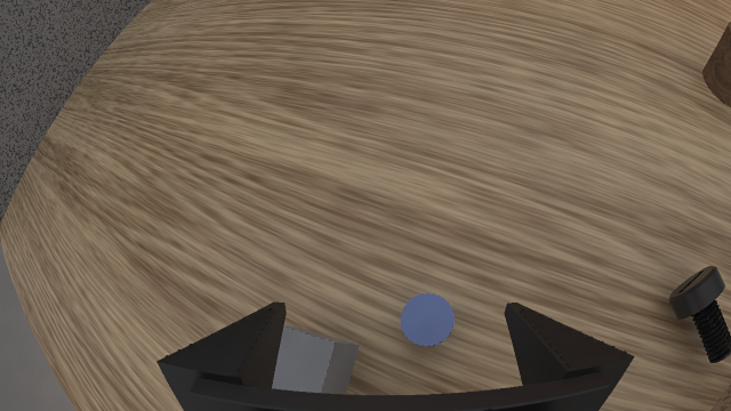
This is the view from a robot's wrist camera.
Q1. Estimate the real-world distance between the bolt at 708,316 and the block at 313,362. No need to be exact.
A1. Approx. 22 cm.

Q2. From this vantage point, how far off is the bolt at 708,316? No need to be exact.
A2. Approx. 12 cm.

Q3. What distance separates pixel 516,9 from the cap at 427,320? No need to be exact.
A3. Approx. 30 cm.

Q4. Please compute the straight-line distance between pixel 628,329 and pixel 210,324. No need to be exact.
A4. Approx. 27 cm.

